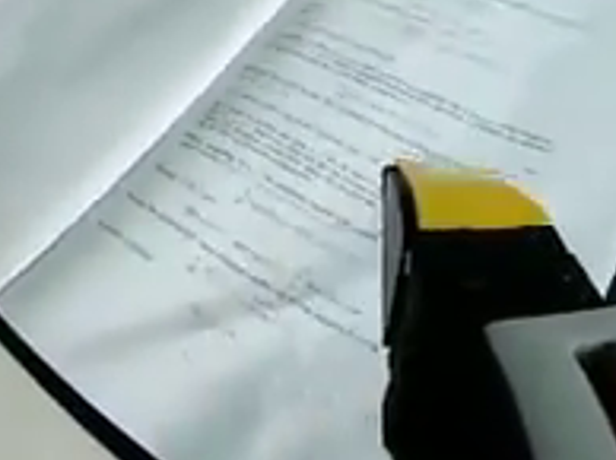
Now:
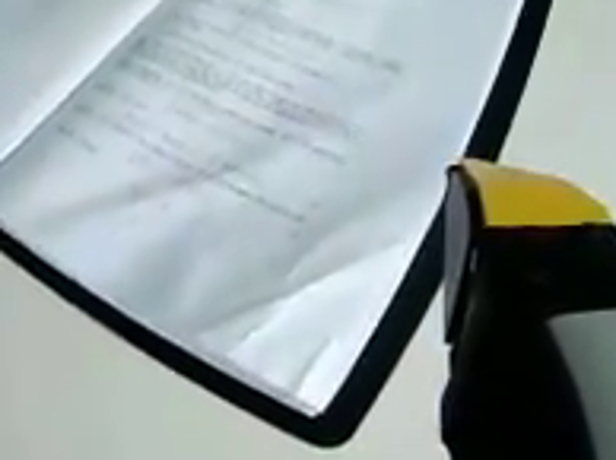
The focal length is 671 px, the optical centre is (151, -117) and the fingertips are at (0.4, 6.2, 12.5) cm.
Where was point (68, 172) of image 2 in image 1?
[112, 285]
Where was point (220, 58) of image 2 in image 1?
[313, 133]
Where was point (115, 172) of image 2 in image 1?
[172, 288]
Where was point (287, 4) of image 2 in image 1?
[400, 57]
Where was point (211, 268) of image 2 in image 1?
[288, 425]
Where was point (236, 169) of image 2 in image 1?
[326, 292]
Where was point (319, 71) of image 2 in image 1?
[442, 152]
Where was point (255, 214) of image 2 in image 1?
[347, 353]
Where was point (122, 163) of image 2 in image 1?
[181, 275]
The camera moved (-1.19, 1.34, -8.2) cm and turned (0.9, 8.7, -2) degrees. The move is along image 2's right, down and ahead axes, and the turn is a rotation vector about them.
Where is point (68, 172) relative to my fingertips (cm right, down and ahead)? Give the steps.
Same point in image 1: (112, 285)
Lens distortion: too large to triangulate
Depth: about 28.5 cm
Right of the camera: about -3.8 cm
Down from the camera: about 13.2 cm
Offset = (right, down, depth) - fingertips = (-3.8, 13.2, 28.5) - (0.4, 6.2, 12.5) = (-4.2, 7.0, 16.0) cm
Between the fingers? no
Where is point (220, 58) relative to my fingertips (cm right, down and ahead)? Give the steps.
Same point in image 1: (313, 133)
Lens distortion: too large to triangulate
Depth: about 32.8 cm
Right of the camera: about 3.5 cm
Down from the camera: about 8.8 cm
Offset = (right, down, depth) - fingertips = (3.5, 8.8, 32.8) - (0.4, 6.2, 12.5) = (3.1, 2.6, 20.3) cm
Between the fingers? no
